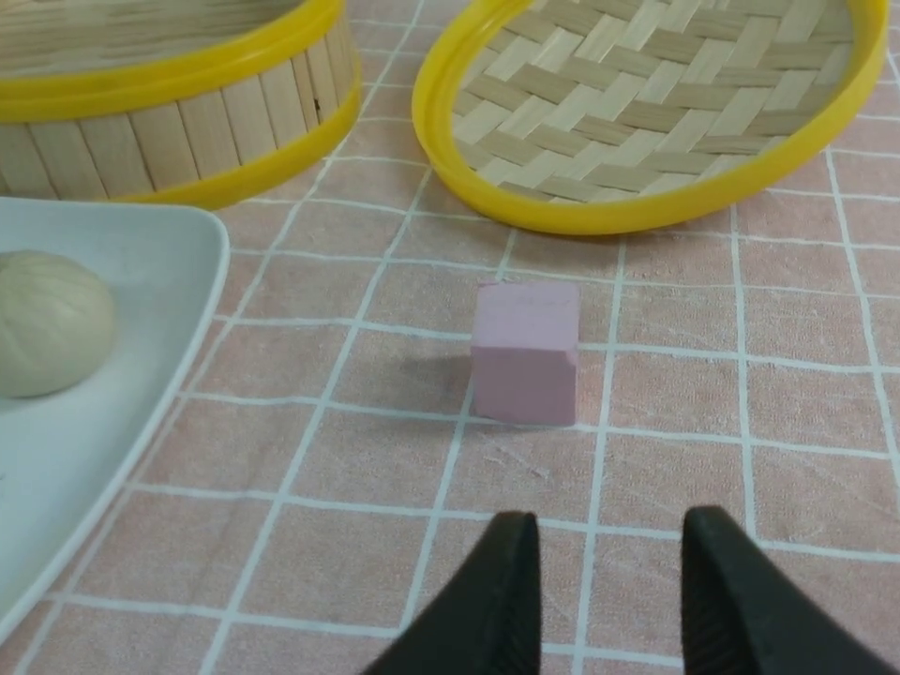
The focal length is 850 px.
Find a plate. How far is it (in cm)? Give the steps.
Location: (613, 113)
Edge pixels: (412, 118), (852, 118)
Size in pixels = 852 - 412 = 440 px
Actual size ≈ 20.2 cm
Depth = focal length * actual size / size in pixels = 850 * 20.2 / 440 = 39.0 cm
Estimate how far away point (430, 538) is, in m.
0.256
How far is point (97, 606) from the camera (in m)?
0.238
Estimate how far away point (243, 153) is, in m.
0.377
